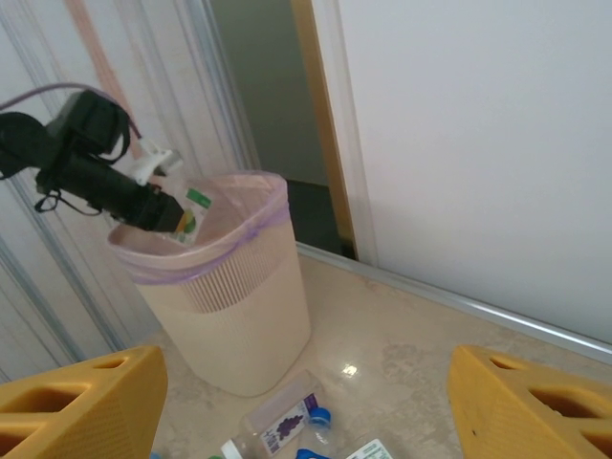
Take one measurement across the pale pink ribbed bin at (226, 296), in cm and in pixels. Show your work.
True size: about 24.9 cm
Opposite edges: (164, 327), (295, 243)
Size in pixels = sqrt((295 - 164)^2 + (327 - 243)^2) = 156 px
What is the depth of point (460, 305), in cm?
69.7
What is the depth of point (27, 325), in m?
0.719
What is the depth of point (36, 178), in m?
0.446
